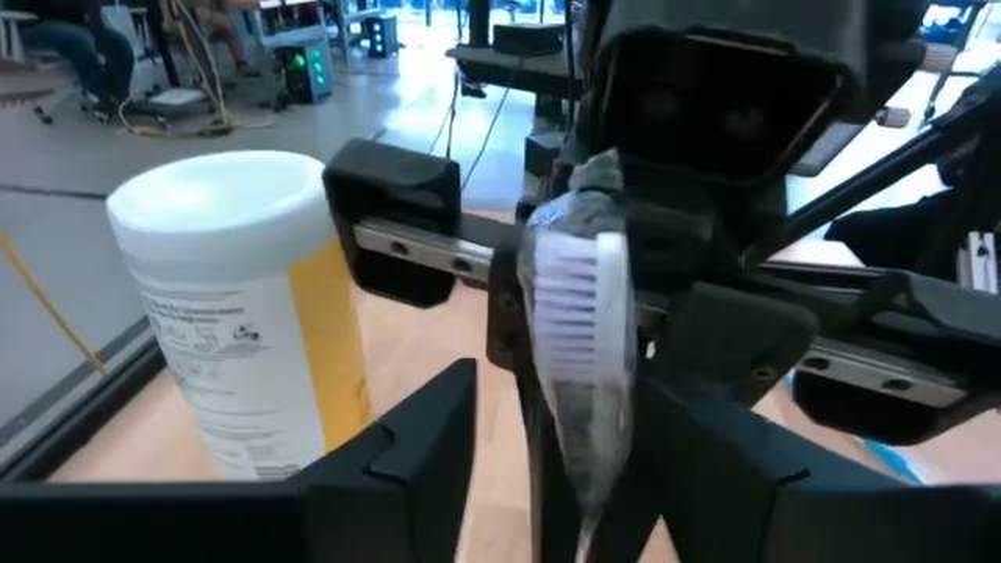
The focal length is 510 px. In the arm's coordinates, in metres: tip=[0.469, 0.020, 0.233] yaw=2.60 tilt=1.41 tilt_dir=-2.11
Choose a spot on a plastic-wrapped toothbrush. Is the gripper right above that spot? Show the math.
Plastic-wrapped toothbrush: at (582, 311)
Where the gripper would land: (551, 374)
Error right in the picture ≈ 0.004 m
Error up in the picture ≈ -0.005 m, after correcting for the viewing angle (in raw pixels, the point is above the landing spot)
Picture right, in the arm's axes = (cos(yaw), sin(yaw)) = (cos(2.60), sin(2.60)) = (-0.857, 0.516)
Picture up, in the arm's axes = (-sin(yaw), cos(yaw)) = (-0.516, -0.857)
Move = error right · picture right + error up · picture up = 0.004 · (-0.857, 0.516) + (-0.005) · (-0.516, -0.857) = (-0.001, 0.006) m
Goal = tip + move = (0.469, 0.020) + (-0.001, 0.006) = (0.468, 0.026) m
Distance to move = √((-0.001)² + 0.006²) = 0.006 m
Lined up (within 0.02 m)? 0.006 < 0.02, so yes
